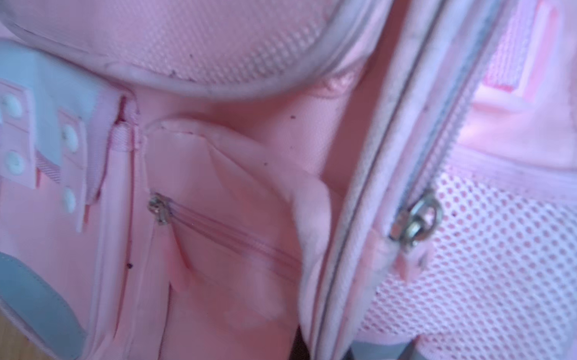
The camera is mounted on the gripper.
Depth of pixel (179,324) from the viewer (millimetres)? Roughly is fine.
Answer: 134 millimetres
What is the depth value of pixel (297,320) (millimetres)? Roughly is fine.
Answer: 96 millimetres
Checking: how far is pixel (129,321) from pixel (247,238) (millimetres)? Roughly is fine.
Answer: 101 millimetres
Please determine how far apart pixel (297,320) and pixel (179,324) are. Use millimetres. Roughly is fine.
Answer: 71 millimetres
